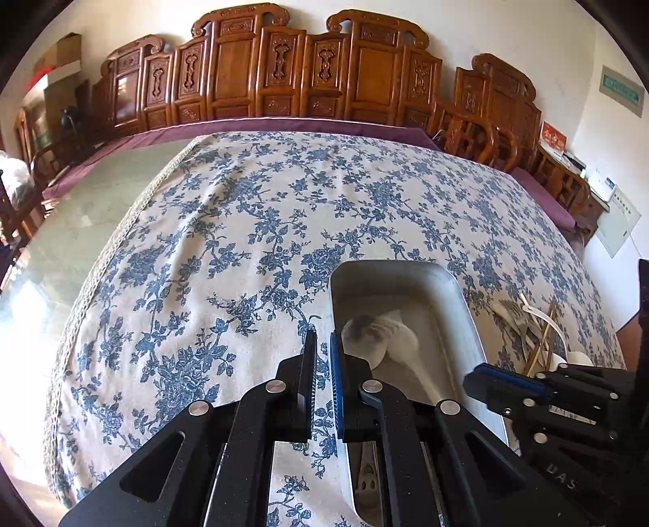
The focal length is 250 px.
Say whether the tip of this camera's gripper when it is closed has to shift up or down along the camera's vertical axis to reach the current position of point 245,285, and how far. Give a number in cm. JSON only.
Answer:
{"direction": "up", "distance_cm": 2.4}

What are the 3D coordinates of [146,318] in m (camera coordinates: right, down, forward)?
(-0.187, 0.045, 0.211)

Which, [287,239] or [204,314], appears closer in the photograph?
[204,314]

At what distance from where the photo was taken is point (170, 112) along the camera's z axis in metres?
0.953

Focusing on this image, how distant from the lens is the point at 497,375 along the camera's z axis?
0.385 ft

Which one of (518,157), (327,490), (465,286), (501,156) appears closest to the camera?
(327,490)

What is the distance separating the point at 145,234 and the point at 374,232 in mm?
330

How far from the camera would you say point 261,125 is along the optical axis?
0.931 metres

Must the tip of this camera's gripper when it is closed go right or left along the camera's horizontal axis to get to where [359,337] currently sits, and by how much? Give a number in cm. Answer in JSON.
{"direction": "right", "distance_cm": 3.4}

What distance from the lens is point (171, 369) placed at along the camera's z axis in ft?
0.608

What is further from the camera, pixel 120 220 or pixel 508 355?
pixel 120 220

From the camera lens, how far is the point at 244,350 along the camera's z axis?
0.208 m

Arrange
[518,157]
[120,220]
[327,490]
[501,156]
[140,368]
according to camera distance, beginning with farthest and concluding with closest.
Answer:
[501,156] → [518,157] → [120,220] → [140,368] → [327,490]

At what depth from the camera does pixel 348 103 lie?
1.015 meters

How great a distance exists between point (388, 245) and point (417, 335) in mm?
130

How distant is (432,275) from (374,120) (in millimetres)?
1159

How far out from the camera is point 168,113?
952 millimetres

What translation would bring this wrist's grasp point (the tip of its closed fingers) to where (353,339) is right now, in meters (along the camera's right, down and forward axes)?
(0.027, 0.024, 0.093)

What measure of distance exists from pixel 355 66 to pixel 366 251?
1.160 meters

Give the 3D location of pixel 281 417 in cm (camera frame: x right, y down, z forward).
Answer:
(-1.4, 4.6, 7.2)

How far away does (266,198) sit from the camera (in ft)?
1.173

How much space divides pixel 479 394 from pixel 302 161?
1.521 ft

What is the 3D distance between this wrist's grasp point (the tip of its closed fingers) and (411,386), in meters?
0.123

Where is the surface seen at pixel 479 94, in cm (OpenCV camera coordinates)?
(87.3, -102.2, 91.3)

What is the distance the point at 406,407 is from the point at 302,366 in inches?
1.70

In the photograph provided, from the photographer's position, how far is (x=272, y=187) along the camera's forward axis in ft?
1.235
